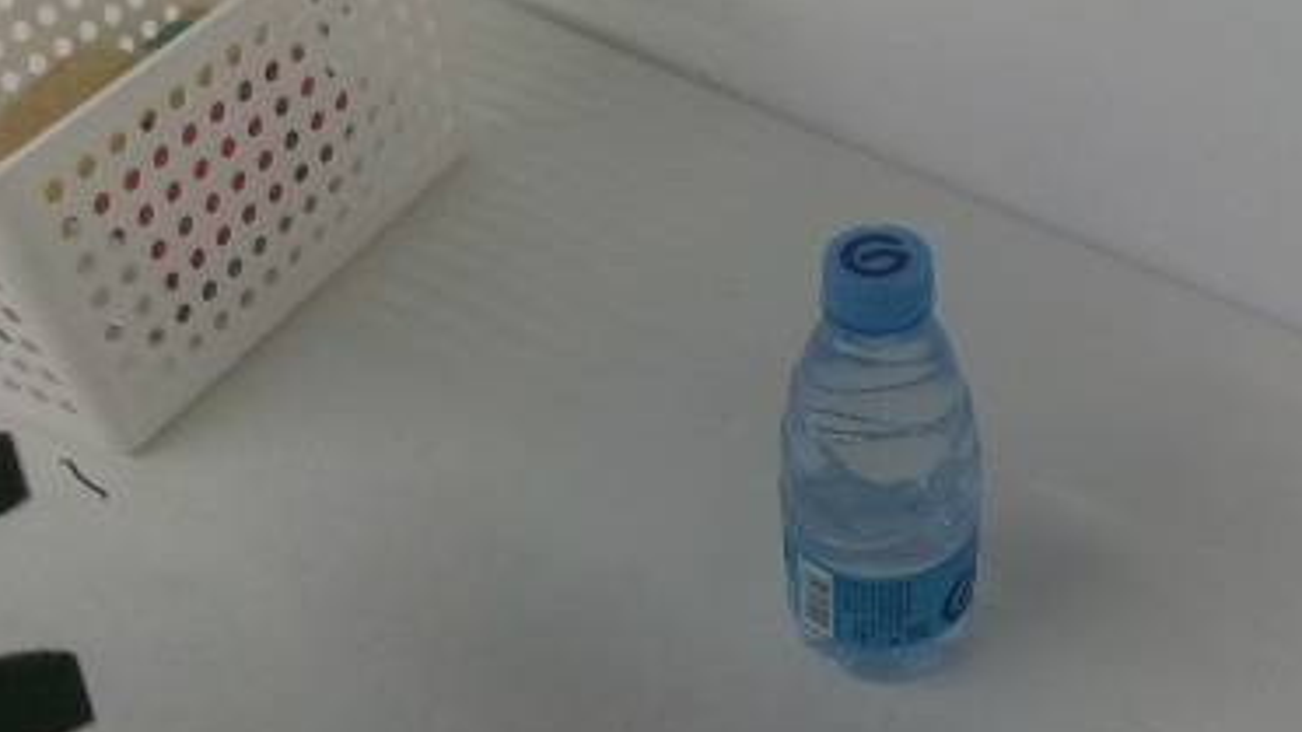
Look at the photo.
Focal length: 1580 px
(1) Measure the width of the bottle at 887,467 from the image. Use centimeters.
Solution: around 6 centimeters
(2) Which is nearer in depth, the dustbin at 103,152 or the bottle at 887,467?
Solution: the bottle
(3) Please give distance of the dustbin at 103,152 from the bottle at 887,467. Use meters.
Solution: around 0.29 meters
